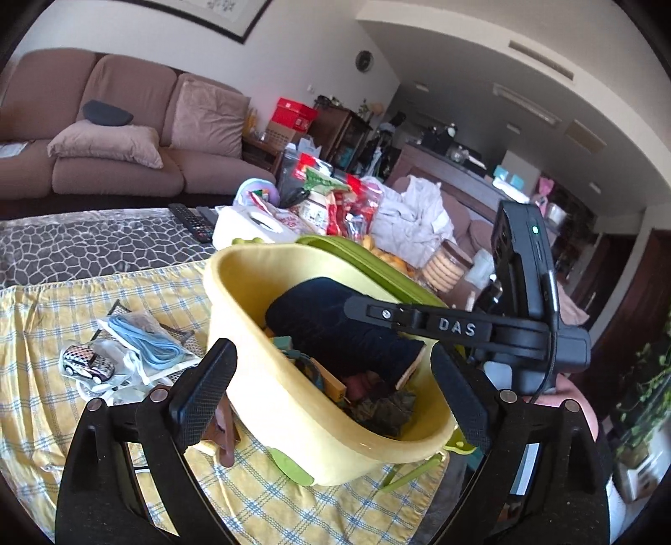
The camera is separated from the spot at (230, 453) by 18.4 cm.
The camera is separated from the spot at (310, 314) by 28.8 cm.
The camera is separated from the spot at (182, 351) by 24.1 cm.
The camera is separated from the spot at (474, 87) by 226.0 cm.
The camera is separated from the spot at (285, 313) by 29.1 cm.
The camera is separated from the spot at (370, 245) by 64.0 cm.
